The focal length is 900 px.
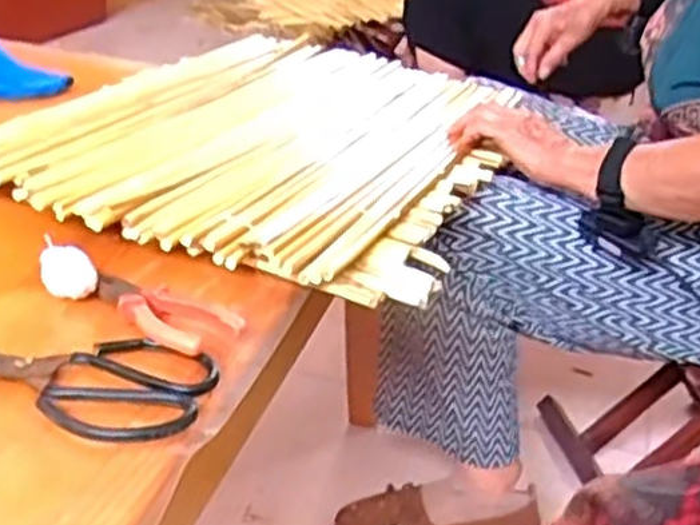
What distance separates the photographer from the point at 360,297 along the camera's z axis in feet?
2.146

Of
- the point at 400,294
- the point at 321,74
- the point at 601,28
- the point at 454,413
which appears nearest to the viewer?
the point at 400,294

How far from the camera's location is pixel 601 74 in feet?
4.037

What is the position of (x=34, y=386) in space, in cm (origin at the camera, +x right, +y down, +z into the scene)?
(-18.7, 7.4, 54.3)

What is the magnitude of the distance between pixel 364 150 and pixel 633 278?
0.281m

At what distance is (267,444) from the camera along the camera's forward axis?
115.4 cm

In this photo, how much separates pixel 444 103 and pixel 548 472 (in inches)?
19.22

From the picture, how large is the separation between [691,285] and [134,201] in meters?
0.501

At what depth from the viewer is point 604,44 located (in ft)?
3.820

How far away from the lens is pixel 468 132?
87.8cm

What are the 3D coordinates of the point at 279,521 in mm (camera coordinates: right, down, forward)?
(-81, 301, 1038)

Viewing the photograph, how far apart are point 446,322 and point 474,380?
7.1 centimetres

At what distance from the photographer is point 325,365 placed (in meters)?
1.255

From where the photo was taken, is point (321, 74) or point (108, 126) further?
point (321, 74)

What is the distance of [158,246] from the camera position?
2.219ft

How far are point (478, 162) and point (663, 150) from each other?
0.617ft

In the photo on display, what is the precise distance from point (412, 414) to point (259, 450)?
252 mm

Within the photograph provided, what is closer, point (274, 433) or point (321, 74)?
point (321, 74)

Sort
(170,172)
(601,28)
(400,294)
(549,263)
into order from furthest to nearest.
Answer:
(601,28) > (549,263) > (170,172) > (400,294)

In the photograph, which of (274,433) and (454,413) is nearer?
(454,413)

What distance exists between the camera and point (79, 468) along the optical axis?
0.495 meters

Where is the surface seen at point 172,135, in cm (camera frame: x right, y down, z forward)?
(-15.9, -11.4, 83.0)

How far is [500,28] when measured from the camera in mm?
1588
